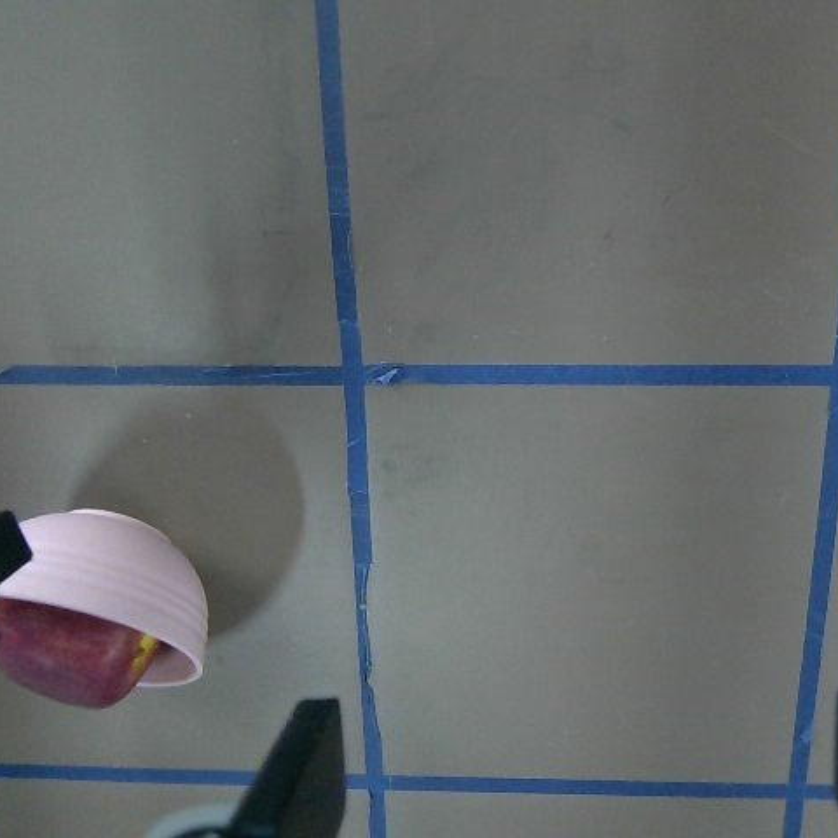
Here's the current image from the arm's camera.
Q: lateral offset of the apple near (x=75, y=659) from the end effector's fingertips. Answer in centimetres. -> 22 centimetres to the left
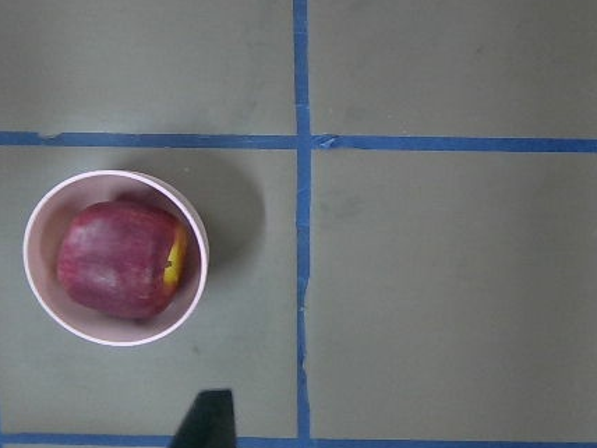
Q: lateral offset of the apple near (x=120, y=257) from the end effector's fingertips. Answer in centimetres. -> 18 centimetres to the left
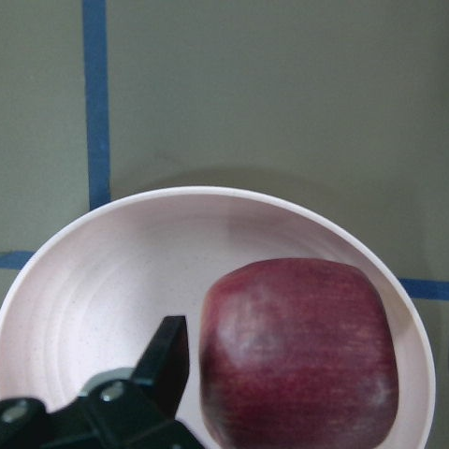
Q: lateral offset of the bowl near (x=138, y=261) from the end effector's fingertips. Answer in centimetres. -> 8 centimetres to the left
